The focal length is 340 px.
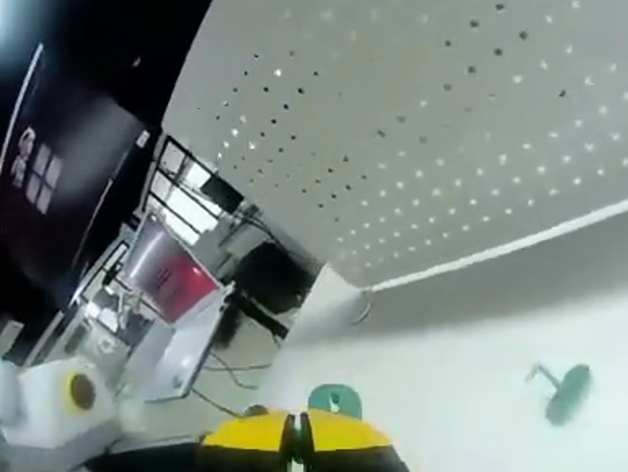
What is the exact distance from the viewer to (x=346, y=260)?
0.464 meters

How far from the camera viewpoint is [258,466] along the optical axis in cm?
6.7

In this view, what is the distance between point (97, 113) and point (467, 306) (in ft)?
2.175

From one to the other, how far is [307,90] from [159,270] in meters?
0.652

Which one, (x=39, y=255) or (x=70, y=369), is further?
(x=39, y=255)

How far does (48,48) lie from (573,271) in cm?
88.4

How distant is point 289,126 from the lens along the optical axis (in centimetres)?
33.3

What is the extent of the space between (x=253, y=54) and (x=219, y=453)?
305 mm

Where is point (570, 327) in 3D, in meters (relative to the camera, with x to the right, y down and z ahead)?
(0.203, 0.069, 0.210)

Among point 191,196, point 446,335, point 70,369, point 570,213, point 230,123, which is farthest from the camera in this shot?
point 191,196

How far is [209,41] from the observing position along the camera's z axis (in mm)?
284

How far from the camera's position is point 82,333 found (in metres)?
4.859

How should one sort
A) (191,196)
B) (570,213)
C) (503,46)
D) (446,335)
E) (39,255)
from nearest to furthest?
(503,46) → (570,213) → (446,335) → (39,255) → (191,196)

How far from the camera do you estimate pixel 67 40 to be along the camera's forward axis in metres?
1.793

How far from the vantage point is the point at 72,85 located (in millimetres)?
493

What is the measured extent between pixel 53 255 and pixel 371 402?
0.789 m

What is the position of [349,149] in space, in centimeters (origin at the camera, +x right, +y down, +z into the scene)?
(3.5, -8.3, 32.4)

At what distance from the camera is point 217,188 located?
280.5 centimetres

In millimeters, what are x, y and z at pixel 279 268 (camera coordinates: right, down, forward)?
(-260, 249, 2622)

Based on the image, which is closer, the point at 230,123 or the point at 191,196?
the point at 230,123

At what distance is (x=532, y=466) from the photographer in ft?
0.518

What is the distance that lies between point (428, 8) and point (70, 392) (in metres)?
0.334

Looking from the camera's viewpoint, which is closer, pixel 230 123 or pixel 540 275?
pixel 540 275
